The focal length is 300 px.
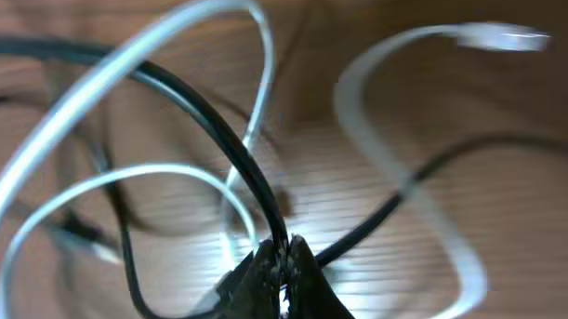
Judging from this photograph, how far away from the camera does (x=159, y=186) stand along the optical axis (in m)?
0.167

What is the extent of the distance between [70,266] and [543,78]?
0.274m

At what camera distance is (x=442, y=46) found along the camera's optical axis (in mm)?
146

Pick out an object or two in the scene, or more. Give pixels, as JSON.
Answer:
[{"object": "black cable", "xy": [214, 114]}]

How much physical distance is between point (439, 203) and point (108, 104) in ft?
0.606

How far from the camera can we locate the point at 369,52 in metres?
0.150

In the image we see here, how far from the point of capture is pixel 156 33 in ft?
0.519

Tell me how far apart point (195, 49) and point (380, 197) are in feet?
0.405

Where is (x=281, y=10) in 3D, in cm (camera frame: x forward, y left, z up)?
(15.1, 0.1, 7.5)

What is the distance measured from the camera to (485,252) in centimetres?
15.4

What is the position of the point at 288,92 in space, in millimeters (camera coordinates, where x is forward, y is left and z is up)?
(155, -2, 34)

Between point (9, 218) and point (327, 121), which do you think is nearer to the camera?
point (327, 121)

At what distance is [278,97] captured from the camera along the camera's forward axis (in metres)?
0.156

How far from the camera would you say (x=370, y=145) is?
0.506 ft

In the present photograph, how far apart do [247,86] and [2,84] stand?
0.479 feet

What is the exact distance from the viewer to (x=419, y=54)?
0.484ft

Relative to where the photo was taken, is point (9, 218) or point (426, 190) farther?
point (9, 218)
